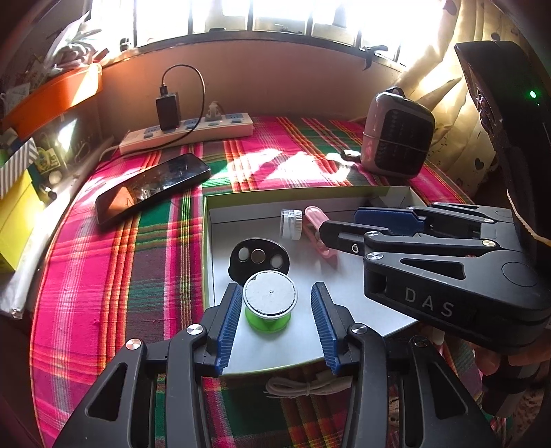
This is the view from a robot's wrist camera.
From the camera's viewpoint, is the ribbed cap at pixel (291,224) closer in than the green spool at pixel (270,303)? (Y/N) N
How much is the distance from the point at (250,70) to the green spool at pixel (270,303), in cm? approximately 50.3 cm
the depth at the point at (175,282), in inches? approximately 6.4 in
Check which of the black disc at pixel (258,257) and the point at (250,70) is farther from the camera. the point at (250,70)
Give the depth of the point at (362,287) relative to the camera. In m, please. approximately 0.172 m
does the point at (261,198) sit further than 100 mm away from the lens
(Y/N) Y
